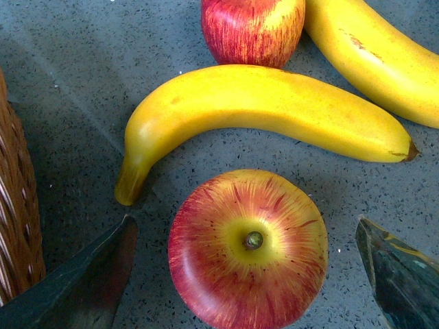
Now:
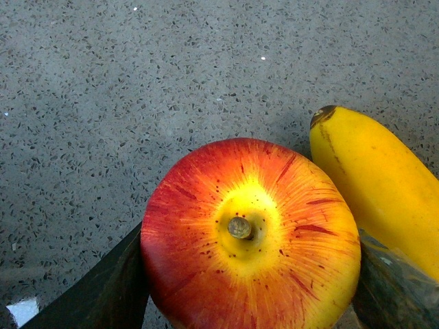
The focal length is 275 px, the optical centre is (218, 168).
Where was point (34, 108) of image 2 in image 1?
out of view
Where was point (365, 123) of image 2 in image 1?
out of view
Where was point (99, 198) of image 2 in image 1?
[166, 29]
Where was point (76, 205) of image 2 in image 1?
[153, 31]
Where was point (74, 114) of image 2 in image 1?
out of view
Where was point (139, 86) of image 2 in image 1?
out of view
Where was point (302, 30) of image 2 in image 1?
out of view
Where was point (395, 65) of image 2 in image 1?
out of view
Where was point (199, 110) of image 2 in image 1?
out of view
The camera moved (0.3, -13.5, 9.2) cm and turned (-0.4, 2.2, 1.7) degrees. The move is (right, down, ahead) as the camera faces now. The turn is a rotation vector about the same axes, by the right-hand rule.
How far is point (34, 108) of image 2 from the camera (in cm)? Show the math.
Match in image 1: out of view, so can't triangulate
Depth ≈ 15.5 cm
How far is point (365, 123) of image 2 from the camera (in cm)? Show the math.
Match in image 1: out of view, so can't triangulate
Depth ≈ 11.8 cm
